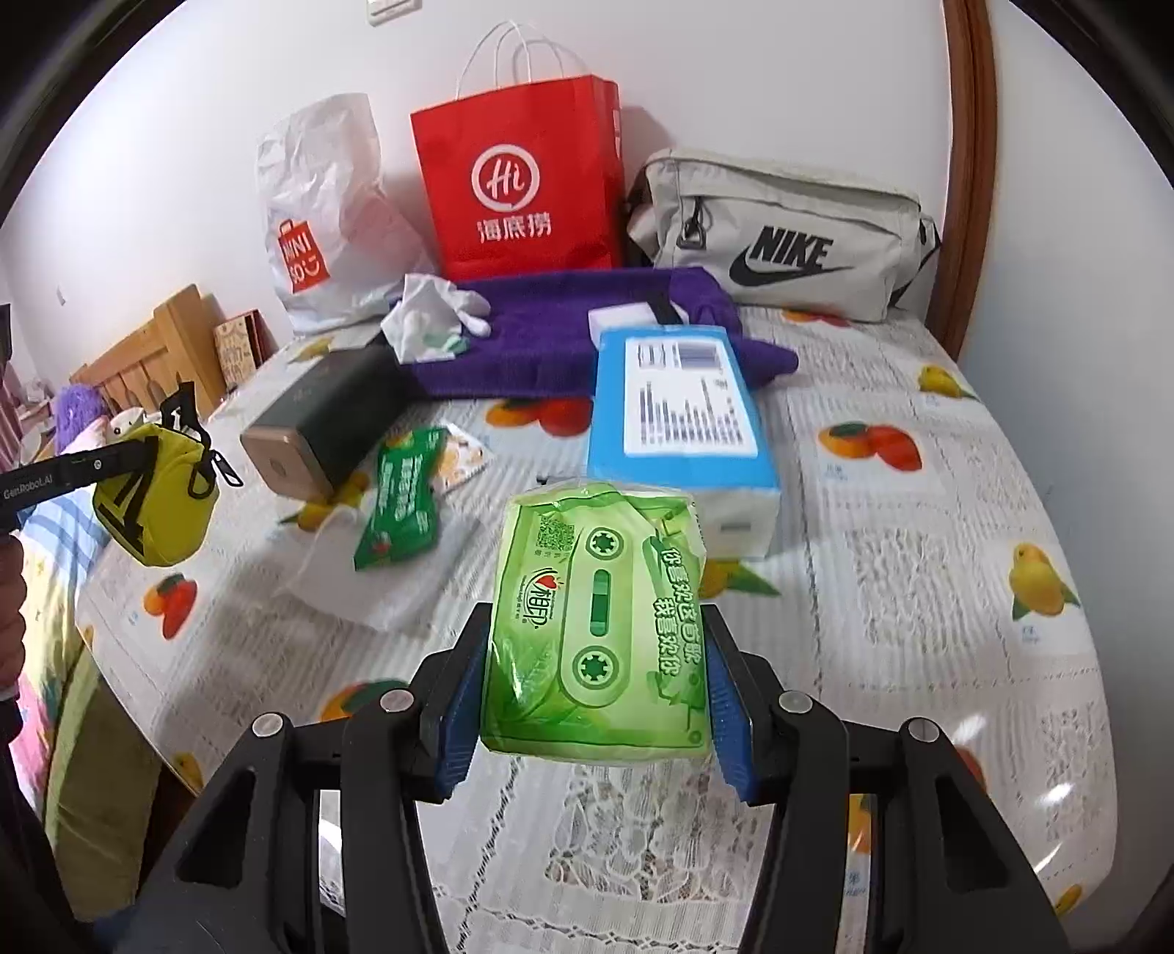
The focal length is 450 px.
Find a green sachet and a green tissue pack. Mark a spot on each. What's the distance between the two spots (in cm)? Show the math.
Green sachet: at (401, 528), depth ≈ 25.1 cm
Green tissue pack: at (596, 650), depth ≈ 9.6 cm
Difference across the image ≈ 11.7 cm
Depth difference = 25.1 - 9.6 = 15.5 cm
Straight-line distance = sqrt(difference across the image^2 + depth difference^2) = sqrt(11.7^2 + 15.5^2) = 19.4 cm
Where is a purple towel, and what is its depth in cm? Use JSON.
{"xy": [536, 352], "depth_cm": 32.6}
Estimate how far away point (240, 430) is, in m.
0.382
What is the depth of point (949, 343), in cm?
50.9
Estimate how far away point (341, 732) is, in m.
0.067
